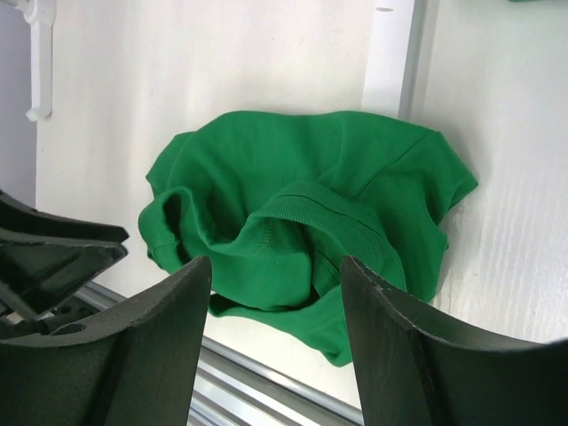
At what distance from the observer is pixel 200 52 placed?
1.251 ft

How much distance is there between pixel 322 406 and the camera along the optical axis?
0.309 meters

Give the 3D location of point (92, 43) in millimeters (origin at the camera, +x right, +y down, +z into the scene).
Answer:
(-286, -258, 513)

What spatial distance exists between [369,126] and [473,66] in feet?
0.266

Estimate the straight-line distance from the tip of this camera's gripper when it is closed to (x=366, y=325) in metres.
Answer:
0.052

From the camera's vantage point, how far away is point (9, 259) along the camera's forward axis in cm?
25.8

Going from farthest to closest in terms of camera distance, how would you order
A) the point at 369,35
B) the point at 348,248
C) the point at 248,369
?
the point at 248,369 → the point at 369,35 → the point at 348,248

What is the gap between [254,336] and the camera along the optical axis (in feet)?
1.141

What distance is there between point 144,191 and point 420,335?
0.434m

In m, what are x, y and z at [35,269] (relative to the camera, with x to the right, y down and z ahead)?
(-0.195, 0.042, 0.271)

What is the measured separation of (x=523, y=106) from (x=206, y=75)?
0.297 metres

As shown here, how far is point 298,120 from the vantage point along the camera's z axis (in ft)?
0.934

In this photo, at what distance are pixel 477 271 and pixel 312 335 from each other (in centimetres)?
13.1

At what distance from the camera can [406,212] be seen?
8.72 inches

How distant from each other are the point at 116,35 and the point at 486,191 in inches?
19.63

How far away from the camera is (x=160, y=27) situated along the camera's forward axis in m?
0.420

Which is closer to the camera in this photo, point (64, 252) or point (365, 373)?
point (365, 373)

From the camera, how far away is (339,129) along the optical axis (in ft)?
0.824

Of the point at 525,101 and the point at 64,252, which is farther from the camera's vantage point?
the point at 64,252

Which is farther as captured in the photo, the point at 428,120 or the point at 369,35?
the point at 369,35

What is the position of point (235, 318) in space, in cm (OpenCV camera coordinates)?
(-5.0, 10.6, 36.1)

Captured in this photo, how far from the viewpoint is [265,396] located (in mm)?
341

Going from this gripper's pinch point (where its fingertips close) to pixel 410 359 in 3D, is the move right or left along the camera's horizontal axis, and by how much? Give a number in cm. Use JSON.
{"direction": "right", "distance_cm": 3.0}

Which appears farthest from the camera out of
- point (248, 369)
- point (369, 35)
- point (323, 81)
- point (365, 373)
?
point (248, 369)

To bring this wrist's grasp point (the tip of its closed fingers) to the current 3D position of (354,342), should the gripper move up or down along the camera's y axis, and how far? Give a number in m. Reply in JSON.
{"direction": "down", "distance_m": 0.025}

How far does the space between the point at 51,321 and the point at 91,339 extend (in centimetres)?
52.5

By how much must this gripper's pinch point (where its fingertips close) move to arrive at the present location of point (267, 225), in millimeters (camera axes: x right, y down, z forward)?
(-7, -14, 84)
